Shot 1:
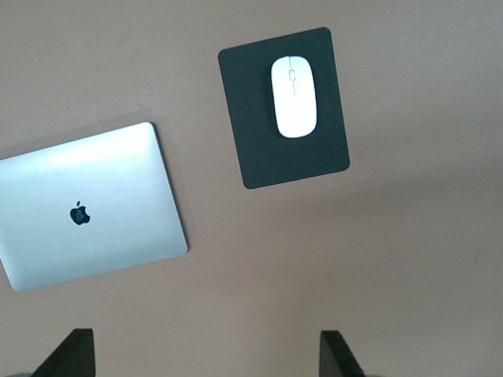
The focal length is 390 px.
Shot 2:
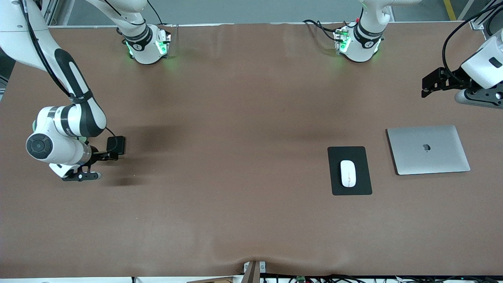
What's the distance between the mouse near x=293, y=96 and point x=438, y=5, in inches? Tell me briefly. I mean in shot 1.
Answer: A straight line from the mouse near x=293, y=96 to point x=438, y=5 would be 9.5 inches long.
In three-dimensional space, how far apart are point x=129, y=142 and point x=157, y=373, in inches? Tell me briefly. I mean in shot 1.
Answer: The Euclidean distance from point x=129, y=142 to point x=157, y=373 measures 15.9 inches.
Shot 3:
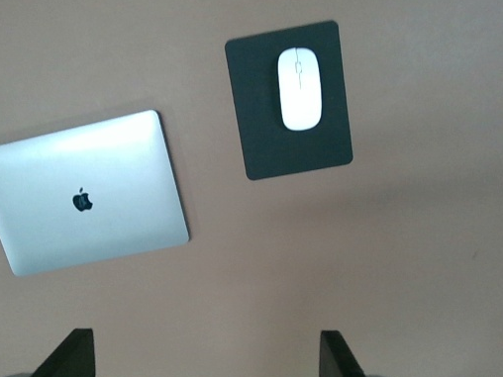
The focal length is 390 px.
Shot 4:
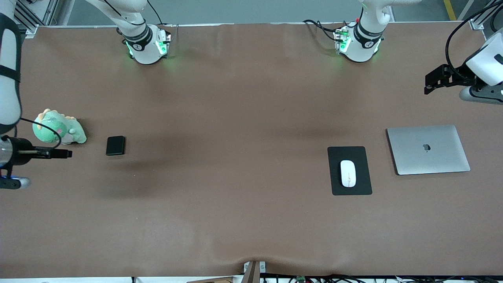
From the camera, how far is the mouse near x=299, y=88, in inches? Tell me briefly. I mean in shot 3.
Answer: The camera is separated from the mouse near x=299, y=88 by 21.8 inches.
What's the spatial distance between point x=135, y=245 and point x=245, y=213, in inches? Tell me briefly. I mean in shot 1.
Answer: Point x=135, y=245 and point x=245, y=213 sit about 7.3 inches from each other.
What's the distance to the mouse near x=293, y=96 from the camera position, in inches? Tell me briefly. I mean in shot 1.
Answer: From the lens, the mouse near x=293, y=96 is about 21.7 inches away.
